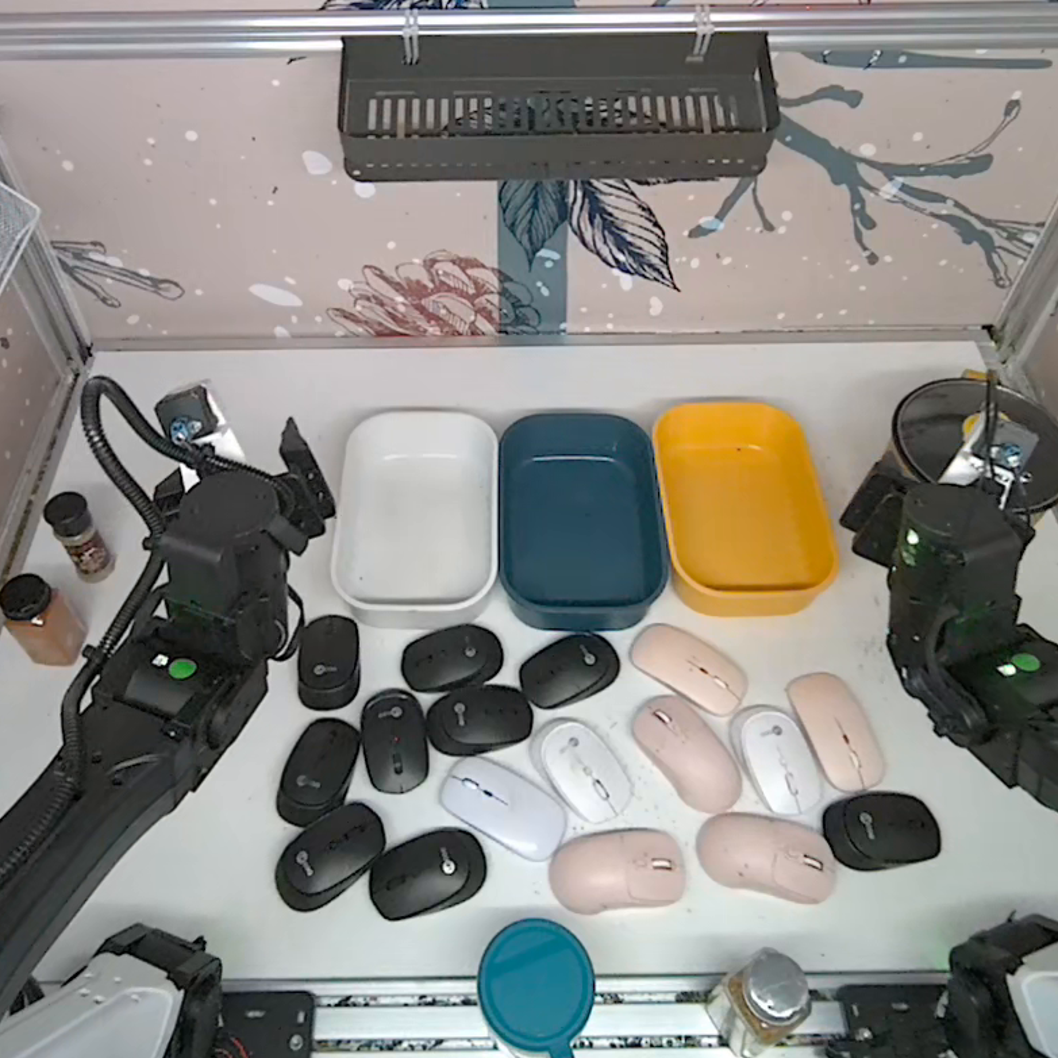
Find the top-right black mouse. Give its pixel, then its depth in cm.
(576, 668), 92.5 cm
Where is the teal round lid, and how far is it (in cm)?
(537, 978), 71.0 cm
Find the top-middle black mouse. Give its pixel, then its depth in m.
(457, 654), 0.928 m
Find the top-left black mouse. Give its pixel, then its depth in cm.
(330, 643), 95.5 cm
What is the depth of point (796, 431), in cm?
109.1
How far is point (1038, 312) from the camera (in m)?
1.21
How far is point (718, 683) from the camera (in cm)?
92.0
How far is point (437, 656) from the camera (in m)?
0.94
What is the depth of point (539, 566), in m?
1.01
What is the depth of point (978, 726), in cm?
58.6
